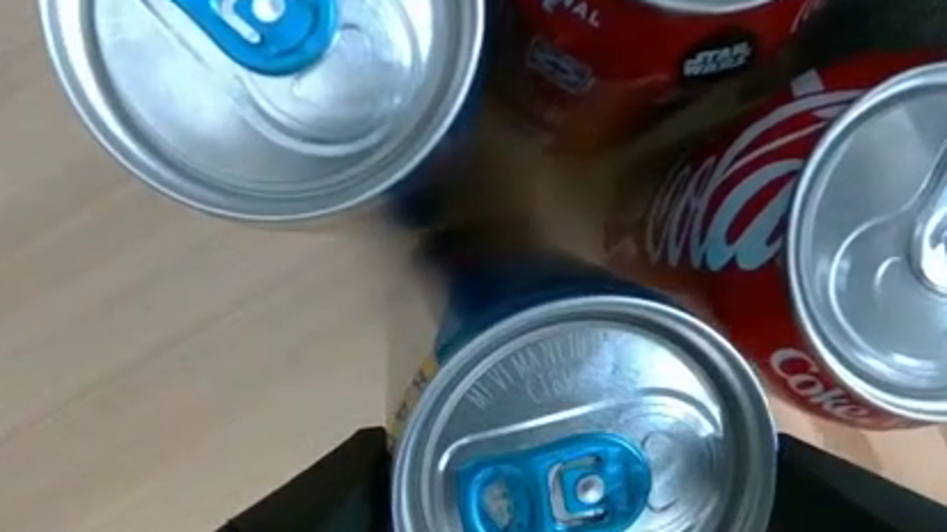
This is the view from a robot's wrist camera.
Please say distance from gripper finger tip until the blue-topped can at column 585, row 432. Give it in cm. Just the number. 1.4
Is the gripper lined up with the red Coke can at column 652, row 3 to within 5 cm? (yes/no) no
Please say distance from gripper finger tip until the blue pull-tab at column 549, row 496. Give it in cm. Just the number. 1.6
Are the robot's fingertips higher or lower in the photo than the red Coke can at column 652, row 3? lower
